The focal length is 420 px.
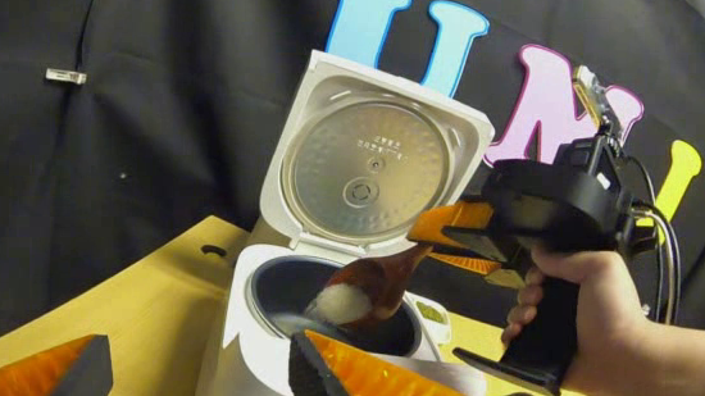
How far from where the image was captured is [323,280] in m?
0.528

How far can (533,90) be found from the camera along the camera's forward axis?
81.6 centimetres

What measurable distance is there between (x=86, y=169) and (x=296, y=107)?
641 millimetres

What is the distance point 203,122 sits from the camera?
0.826m

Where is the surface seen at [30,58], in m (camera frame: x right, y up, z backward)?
(-0.597, 0.306, -0.558)

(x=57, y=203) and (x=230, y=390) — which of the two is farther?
(x=57, y=203)

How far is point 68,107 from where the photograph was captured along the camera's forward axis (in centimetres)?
71.0

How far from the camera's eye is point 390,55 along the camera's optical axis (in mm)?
808

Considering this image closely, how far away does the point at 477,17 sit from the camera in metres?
0.774

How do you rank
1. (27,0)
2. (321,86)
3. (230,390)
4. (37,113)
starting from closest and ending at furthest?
(230,390) → (321,86) → (27,0) → (37,113)

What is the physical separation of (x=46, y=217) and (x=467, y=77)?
3.334 feet

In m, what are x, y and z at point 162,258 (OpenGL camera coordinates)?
(-0.312, -0.122, -0.629)

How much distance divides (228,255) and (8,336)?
44.5 cm

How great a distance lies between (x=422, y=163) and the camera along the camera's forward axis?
19.70 inches

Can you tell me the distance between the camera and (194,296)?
22.54 inches

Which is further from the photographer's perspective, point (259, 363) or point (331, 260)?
point (331, 260)

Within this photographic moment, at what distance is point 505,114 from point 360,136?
50.4 cm

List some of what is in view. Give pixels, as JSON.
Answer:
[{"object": "wooden spoon", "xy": [368, 290]}]
